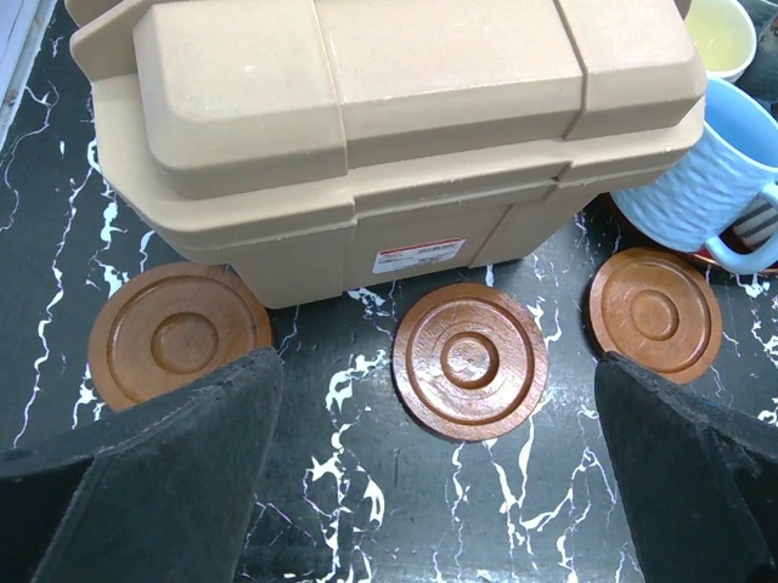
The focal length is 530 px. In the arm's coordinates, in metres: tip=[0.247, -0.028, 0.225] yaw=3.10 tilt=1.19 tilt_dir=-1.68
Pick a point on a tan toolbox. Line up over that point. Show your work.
Tan toolbox: pixel (402, 109)
Spot straight below the gripper: (381, 419)
Gap right in the image ≈ -0.011 m (measured in the arm's xy plane; from this camera angle, the point appears right of the landing spot)
Gap up in the image ≈ 0.084 m
Image right, in the arm's axes = (cos(yaw), sin(yaw)) = (cos(3.10), sin(3.10)) = (-0.999, 0.042)
Image up, in the arm's axes = (-sin(yaw), cos(yaw)) = (-0.042, -0.999)
Move = gap right · image right + gap up · image up = -0.011 · (-0.999, 0.042) + 0.084 · (-0.042, -0.999) = (0.007, -0.084) m
New position = tip + move = (0.247, -0.028) + (0.007, -0.084) = (0.254, -0.112) m
Distance to move = √(0.007² + (-0.084)²) = 0.084 m
Lined up already (within 0.02 m)? 0.084 ≥ 0.02, so no
